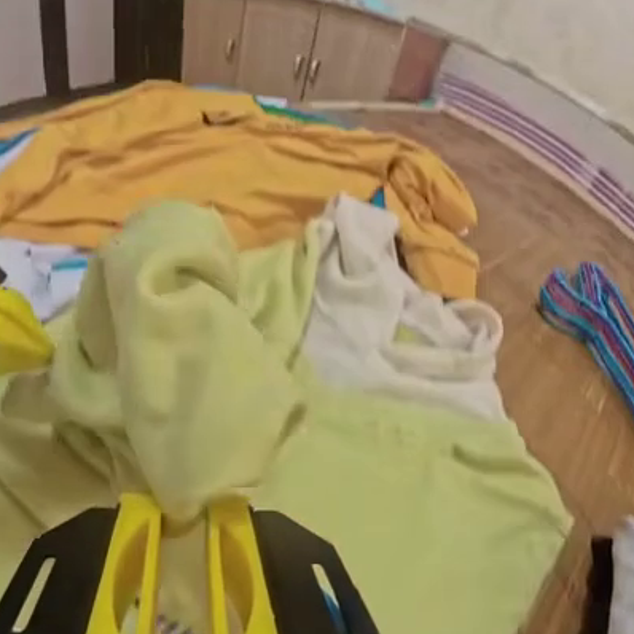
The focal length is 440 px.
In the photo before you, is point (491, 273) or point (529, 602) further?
point (491, 273)

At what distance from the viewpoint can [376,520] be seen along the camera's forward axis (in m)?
0.29

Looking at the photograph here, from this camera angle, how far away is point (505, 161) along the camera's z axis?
1.71 metres

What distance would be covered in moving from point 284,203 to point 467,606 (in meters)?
0.47

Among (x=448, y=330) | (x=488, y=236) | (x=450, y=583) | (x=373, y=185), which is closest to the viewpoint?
(x=450, y=583)

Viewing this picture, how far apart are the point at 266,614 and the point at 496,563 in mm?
322

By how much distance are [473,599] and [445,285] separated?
41.6 centimetres

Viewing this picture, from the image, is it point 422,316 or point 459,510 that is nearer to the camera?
point 459,510

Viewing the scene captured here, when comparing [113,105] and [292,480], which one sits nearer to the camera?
[292,480]

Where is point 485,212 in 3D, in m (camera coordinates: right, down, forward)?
(0.390, -0.257, 1.061)

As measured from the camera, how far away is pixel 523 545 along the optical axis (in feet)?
1.13

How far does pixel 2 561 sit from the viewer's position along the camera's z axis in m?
0.20

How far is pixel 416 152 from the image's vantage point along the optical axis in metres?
0.71

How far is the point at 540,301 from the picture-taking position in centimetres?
75.6

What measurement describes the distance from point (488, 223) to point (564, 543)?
2.420ft

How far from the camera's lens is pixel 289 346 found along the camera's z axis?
0.39 metres

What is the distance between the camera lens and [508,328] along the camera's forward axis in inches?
25.95

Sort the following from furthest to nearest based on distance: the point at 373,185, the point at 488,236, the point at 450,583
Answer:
the point at 488,236, the point at 373,185, the point at 450,583

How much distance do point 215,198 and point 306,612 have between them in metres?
0.52

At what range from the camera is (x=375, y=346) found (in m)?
0.45

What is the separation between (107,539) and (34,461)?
0.22 m

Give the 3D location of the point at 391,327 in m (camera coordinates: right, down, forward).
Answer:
(0.074, 0.008, 0.470)

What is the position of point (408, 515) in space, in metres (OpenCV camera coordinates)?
(0.073, 0.137, 0.310)
